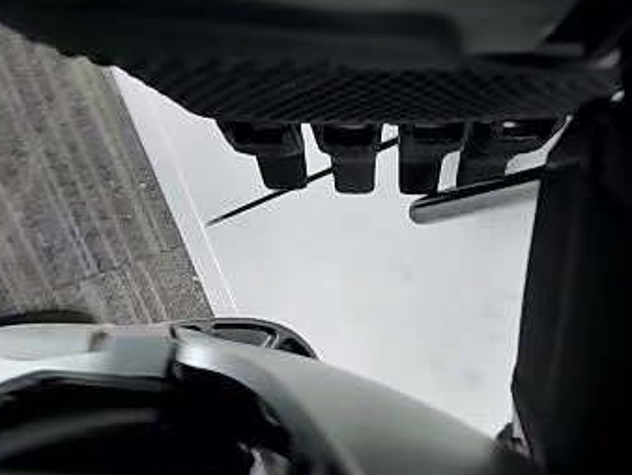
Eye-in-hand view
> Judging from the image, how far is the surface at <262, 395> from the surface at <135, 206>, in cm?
57.5 centimeters
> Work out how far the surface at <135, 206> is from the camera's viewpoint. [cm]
62.4 centimeters
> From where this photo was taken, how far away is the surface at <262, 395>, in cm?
7.9 centimeters
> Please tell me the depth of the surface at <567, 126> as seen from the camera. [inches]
2.3 inches
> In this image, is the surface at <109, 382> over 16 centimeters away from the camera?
nope
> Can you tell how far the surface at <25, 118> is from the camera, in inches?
23.2 inches
